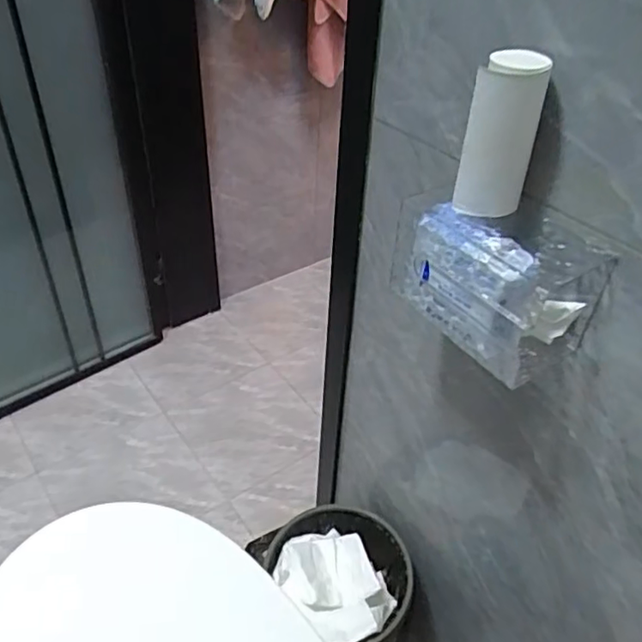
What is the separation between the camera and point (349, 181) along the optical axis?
891 millimetres

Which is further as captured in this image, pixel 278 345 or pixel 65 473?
pixel 278 345

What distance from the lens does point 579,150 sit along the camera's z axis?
0.524 m

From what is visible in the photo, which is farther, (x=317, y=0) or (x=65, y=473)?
(x=317, y=0)

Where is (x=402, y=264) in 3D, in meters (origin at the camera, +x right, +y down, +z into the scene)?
(0.083, -0.058, 0.625)

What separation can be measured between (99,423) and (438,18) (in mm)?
1259

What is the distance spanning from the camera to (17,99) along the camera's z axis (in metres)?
1.154

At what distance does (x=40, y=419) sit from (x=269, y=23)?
1.144 meters

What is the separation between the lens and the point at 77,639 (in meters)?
0.743

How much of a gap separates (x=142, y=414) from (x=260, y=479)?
378 millimetres

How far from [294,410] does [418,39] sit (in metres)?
1.077

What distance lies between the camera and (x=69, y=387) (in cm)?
156.8

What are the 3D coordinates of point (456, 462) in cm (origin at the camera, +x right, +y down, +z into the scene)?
(23.0, 24.0, 104.0)

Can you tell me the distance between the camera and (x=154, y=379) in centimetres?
163.6

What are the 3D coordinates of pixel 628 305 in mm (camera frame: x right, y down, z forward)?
(267, -14, 529)

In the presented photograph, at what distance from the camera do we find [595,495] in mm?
645

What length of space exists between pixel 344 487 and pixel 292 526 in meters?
0.144

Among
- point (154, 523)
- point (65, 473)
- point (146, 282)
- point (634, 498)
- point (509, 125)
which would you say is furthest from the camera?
point (146, 282)

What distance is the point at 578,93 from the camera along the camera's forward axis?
511 millimetres

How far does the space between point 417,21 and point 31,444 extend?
1.304 meters

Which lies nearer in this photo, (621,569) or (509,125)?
(509,125)

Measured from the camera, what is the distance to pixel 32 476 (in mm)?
1393

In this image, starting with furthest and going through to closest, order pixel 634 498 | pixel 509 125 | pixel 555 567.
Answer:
pixel 555 567
pixel 634 498
pixel 509 125
